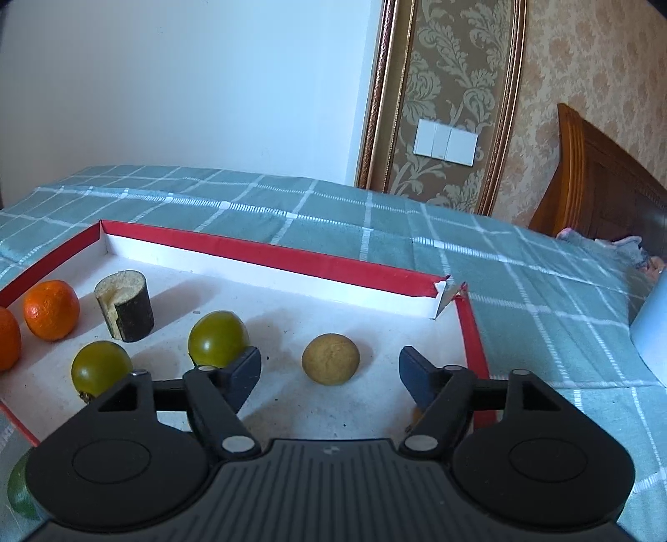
Is it false or true that the green fruit located at <219, 337> lies on the side of the round brown fruit located at <329, 360> opposite the left?
Answer:
false
To make the green fruit located at <219, 337>'s bounding box enclose the round brown fruit located at <329, 360> as well, do you extend it on the right or left side?
Answer:
right
